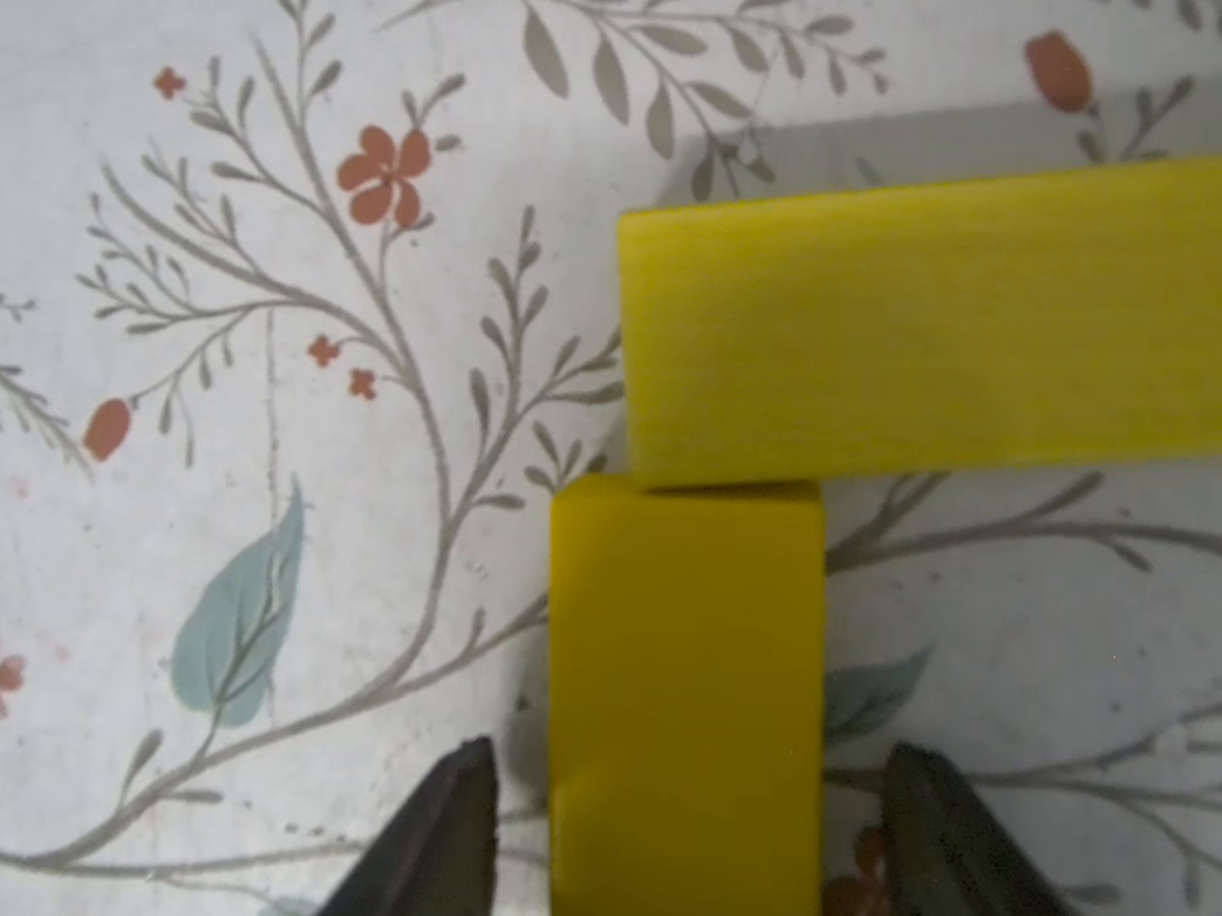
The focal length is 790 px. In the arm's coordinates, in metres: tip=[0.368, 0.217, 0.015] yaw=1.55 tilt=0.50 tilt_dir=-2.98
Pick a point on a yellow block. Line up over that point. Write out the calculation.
Yellow block: pixel (685, 633)
Going straight down, the gripper lands at: (705, 796)
Gap right in the picture ≈ -0.001 m
Gap up in the picture ≈ 0.021 m
Picture right, in the arm's axes = (cos(yaw), sin(yaw)) = (cos(1.55), sin(1.55)) = (0.021, 1.000)
Picture up, in the arm's axes = (-sin(yaw), cos(yaw)) = (-1.000, 0.021)
Move = gap right × picture right + gap up × picture up = -0.001 × (0.021, 1.000) + 0.021 × (-1.000, 0.021) = (-0.021, -0.001) m
Target = tip + move = (0.368, 0.217) + (-0.021, -0.001) = (0.347, 0.216) m
Distance to move = √((-0.021)² + (-0.001)²) = 0.021 m
Lined up to begin with (within 0.02 m)? 0.021 ≥ 0.02, so no
